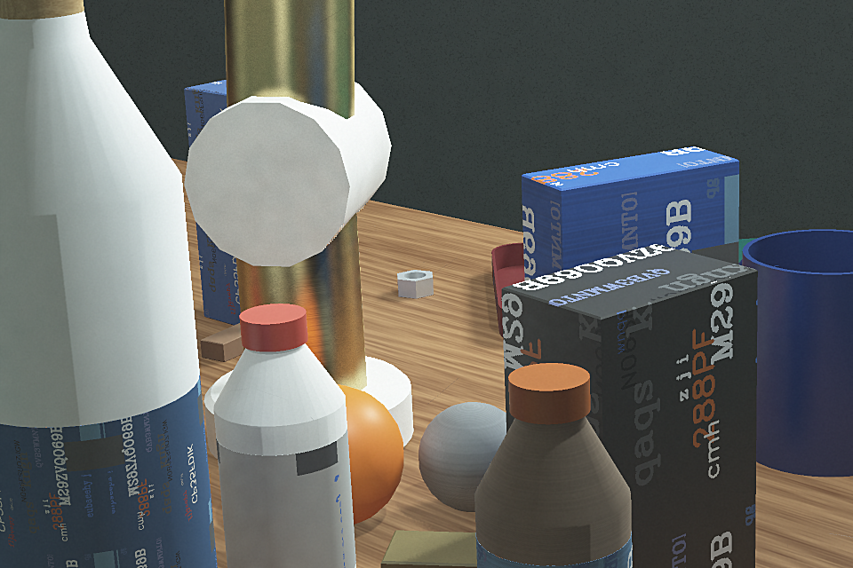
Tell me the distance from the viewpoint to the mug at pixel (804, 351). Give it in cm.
Around 90.5 cm.
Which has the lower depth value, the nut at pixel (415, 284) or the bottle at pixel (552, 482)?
The bottle.
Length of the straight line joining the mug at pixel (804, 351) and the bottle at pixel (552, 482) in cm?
About 31.7 cm apart.
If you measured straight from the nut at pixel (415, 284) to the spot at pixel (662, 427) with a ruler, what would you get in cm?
It's about 54.5 cm.
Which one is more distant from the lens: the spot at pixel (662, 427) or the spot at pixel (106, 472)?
That's the spot at pixel (662, 427).
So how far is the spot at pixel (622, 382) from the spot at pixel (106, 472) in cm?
About 21.4 cm, straight-line.
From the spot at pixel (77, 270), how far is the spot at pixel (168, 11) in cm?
Looks like 290.5 cm.
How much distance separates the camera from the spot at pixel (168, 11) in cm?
Close to 342.8 cm.
